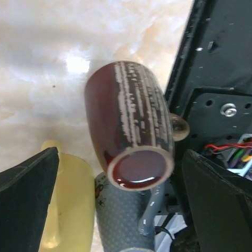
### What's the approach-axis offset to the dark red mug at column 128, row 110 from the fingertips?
1.8 cm from the fingertips.

